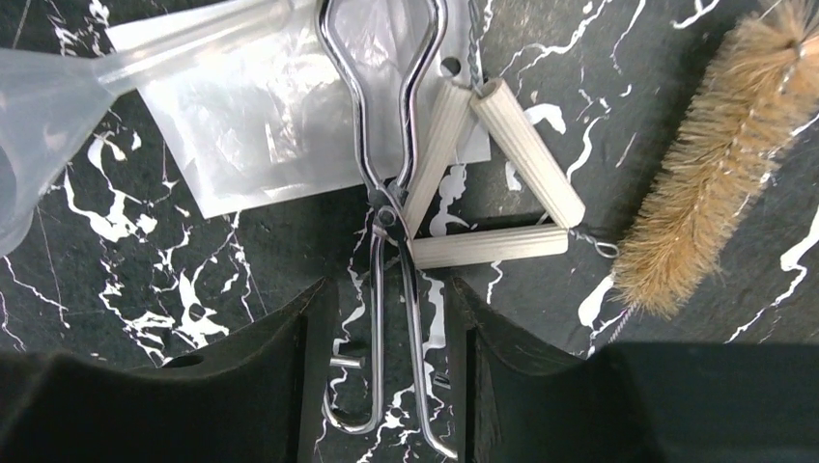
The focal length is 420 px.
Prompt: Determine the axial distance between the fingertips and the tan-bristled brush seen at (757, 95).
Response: Approx. 10 mm.

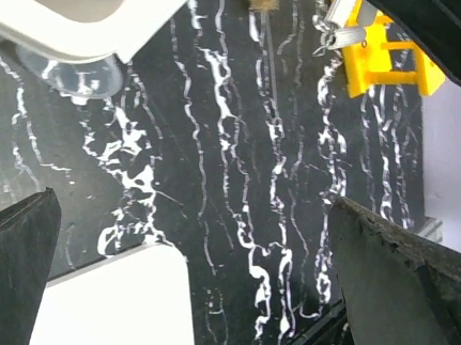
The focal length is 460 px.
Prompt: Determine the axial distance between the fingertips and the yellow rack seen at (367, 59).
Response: Approx. 331 mm.

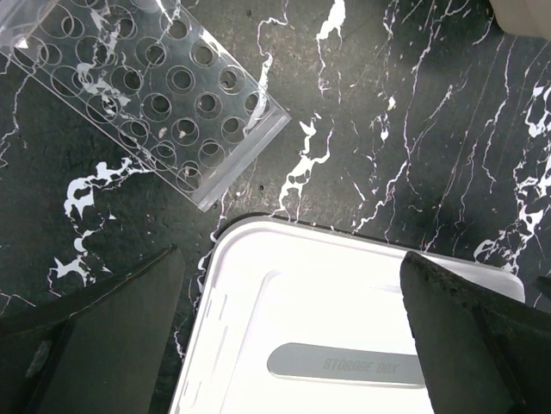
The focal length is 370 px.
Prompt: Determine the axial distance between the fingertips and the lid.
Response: Approx. 26 mm.

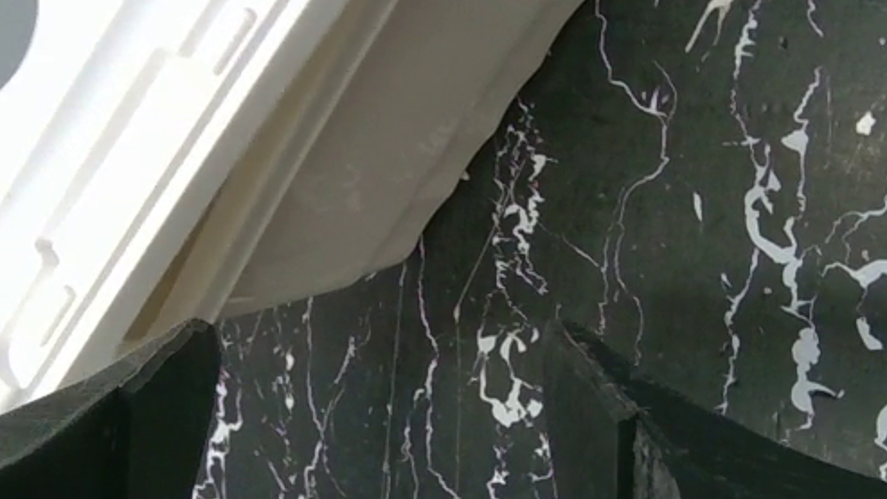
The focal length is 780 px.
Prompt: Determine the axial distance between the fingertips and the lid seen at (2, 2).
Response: Approx. 103 mm.

